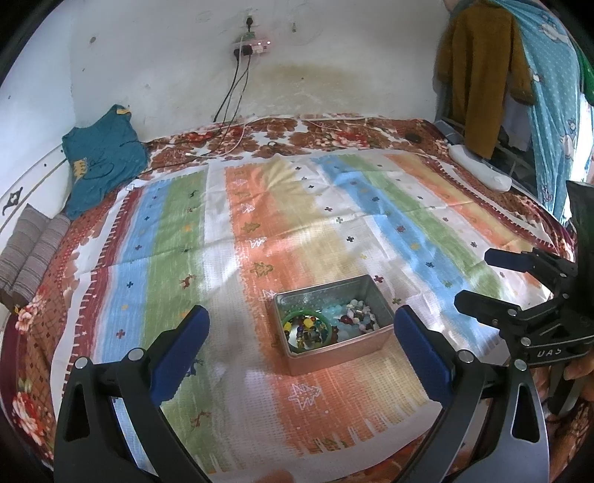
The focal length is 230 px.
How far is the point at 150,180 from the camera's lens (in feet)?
2.19

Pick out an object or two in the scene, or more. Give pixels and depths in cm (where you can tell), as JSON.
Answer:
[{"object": "floral bedsheet", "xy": [334, 134], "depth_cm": 96.7}, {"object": "silver metal tin", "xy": [366, 344], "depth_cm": 25.7}, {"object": "teal shirt", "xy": [100, 160]}, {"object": "green bangle", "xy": [305, 318]}, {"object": "striped cloth", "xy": [334, 223], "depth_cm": 50.6}]

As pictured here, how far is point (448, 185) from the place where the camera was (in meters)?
0.74

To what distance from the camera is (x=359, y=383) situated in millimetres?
250

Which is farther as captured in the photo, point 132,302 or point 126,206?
point 126,206

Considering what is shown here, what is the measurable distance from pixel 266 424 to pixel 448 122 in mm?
1666

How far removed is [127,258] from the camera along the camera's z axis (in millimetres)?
399

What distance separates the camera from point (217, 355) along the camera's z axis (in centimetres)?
27.3

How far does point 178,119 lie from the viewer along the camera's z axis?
86.9cm

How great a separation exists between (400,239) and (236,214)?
0.39 m

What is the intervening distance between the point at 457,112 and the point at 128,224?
1650 millimetres

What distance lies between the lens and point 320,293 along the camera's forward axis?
31.5 centimetres

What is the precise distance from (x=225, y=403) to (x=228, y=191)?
0.52m

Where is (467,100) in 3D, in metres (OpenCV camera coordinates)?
(0.924, -0.802, 0.820)

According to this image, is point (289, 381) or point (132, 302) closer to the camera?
point (289, 381)

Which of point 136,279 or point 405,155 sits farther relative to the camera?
point 405,155

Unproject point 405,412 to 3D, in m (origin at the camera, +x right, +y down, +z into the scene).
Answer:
(0.131, 0.209, 0.205)

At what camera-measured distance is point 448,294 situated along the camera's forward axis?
1.198 ft
